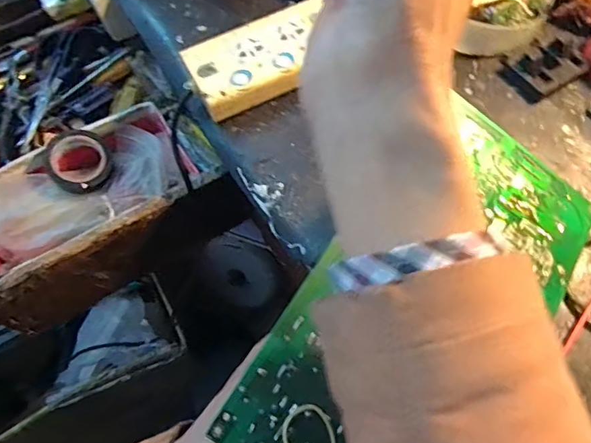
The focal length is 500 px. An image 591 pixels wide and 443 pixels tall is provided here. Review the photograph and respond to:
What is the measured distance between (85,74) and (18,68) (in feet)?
0.377

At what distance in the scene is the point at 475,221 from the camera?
0.173 metres

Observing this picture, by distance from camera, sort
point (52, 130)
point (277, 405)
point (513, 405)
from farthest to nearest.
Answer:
point (52, 130), point (277, 405), point (513, 405)

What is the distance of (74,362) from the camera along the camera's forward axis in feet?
3.236

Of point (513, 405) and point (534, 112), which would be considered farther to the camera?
point (534, 112)

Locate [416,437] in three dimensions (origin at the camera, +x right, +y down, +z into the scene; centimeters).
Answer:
(4.1, 7.2, 16.4)

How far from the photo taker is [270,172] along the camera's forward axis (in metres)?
0.426

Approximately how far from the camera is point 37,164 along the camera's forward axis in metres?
0.542

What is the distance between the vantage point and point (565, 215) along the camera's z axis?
35.2cm

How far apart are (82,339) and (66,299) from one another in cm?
52.8

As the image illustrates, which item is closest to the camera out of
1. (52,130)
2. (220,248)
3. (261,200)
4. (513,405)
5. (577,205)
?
(513,405)

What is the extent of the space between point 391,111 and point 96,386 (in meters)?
0.776

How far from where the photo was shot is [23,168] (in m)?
0.534

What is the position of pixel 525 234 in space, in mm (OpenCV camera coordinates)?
(161, 9, 341)

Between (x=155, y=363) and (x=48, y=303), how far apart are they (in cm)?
33.5

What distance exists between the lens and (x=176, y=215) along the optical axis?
51.9cm

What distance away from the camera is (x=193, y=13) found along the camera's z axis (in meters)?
0.515

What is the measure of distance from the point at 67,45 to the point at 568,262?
0.608 meters

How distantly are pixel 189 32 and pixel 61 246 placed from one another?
24.3 cm

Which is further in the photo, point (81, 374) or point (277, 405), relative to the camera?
point (81, 374)

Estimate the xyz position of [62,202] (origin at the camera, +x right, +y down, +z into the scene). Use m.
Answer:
(-0.232, -0.019, 0.513)

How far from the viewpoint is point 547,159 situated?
41.1cm

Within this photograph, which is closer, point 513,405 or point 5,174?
point 513,405
